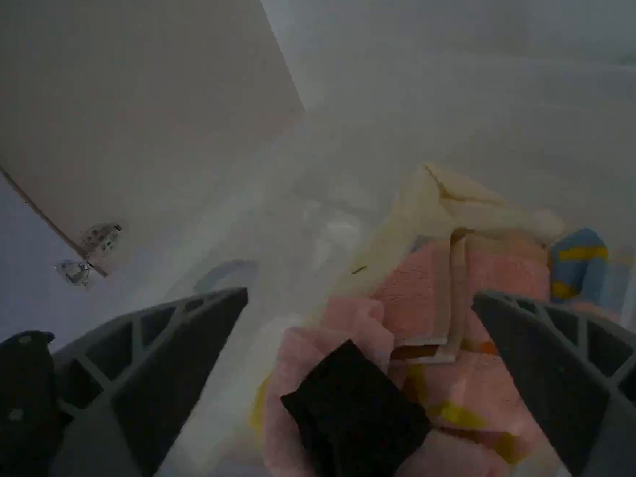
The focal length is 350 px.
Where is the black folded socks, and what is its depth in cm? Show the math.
Location: (353, 418)
Opposite edges: (302, 381), (397, 470)
Apparent size = sqrt((397 - 302)^2 + (470 - 381)^2) = 130 px
Real size: about 8.9 cm
Distance = focal length * real size / apparent size = 350 * 8.9 / 130 = 24.0 cm
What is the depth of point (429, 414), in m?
0.275
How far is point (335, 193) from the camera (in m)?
0.595
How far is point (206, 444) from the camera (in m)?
0.332
